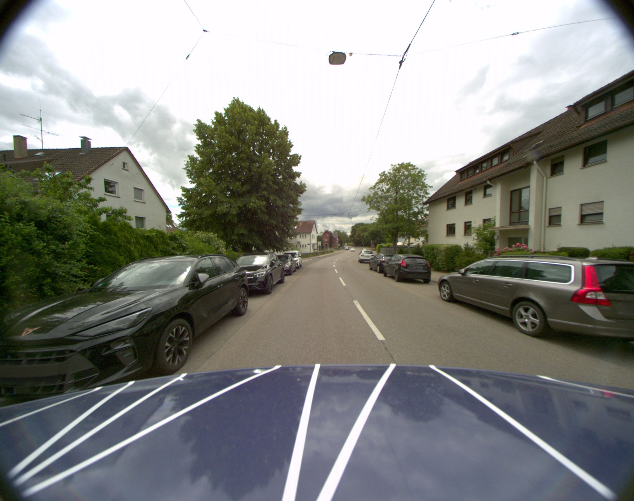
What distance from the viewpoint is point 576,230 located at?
36.3ft

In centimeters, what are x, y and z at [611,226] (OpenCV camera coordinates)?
(1282, -114, 973)

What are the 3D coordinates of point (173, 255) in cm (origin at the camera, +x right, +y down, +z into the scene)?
(-622, 9, 955)

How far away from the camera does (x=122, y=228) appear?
25.4ft

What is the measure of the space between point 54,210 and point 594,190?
20.0m

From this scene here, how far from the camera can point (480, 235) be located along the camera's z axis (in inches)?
634

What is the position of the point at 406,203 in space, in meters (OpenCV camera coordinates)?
(10.52, -5.86, 26.53)

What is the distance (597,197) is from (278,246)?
65.0 ft

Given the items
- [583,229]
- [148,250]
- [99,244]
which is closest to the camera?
[99,244]

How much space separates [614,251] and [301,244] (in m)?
64.2

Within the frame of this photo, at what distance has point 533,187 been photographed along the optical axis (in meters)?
12.8

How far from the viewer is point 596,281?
11.6 feet

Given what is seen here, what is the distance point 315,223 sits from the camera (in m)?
75.0

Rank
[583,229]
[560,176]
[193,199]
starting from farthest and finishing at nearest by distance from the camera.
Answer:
1. [193,199]
2. [560,176]
3. [583,229]

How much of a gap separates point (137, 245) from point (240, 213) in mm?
12420

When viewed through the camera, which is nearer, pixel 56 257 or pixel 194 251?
pixel 56 257

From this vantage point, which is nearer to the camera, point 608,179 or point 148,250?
point 148,250

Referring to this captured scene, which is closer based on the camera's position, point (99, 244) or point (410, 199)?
point (99, 244)

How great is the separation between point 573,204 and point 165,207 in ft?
108

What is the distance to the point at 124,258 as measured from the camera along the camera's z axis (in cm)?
731

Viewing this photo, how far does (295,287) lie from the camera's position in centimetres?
1037

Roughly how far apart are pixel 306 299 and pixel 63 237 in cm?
655

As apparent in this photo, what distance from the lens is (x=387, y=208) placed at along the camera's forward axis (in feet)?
85.7
